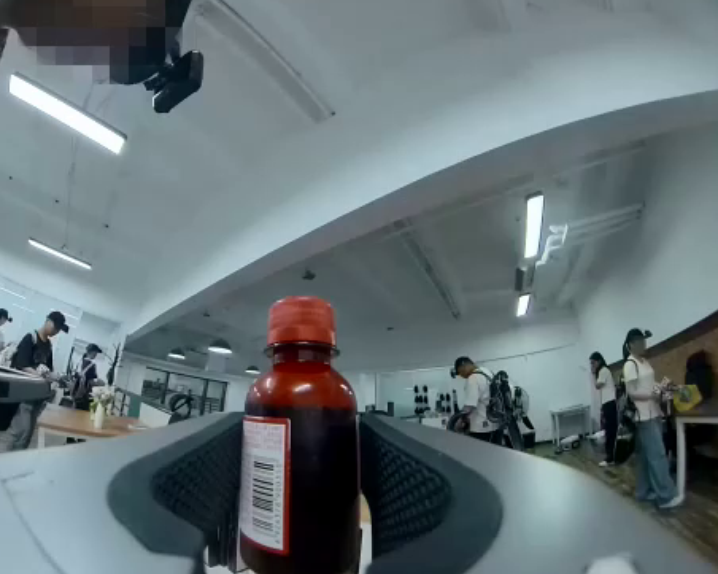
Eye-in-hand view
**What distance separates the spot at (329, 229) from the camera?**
~4.6 ft

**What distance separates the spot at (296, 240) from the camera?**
~4.8 ft

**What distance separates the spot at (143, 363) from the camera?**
~18.2 ft

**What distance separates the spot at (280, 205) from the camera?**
~5.9 ft

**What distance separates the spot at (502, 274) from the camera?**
~15.2 ft

